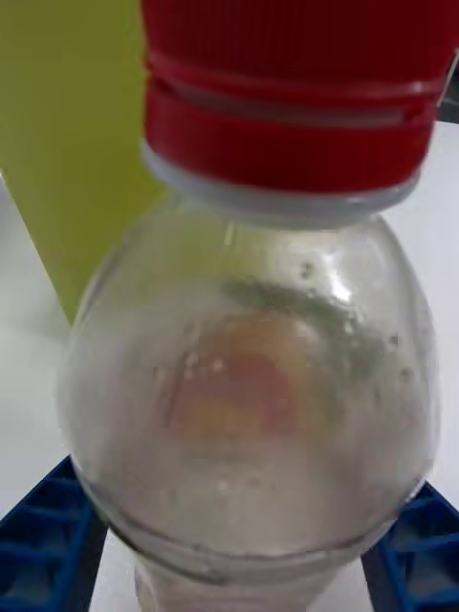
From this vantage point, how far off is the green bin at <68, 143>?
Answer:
~15.3 cm
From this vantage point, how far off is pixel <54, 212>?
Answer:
~18.6 cm
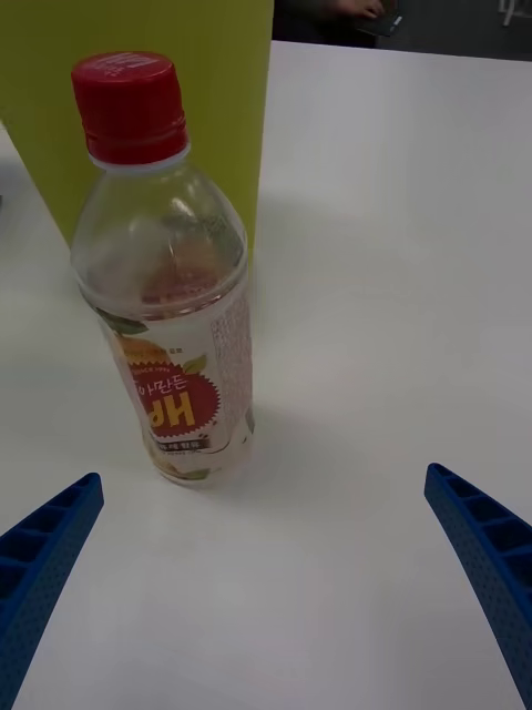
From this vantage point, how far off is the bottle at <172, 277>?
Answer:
~14.8 cm
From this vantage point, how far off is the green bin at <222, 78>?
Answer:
~24.6 cm
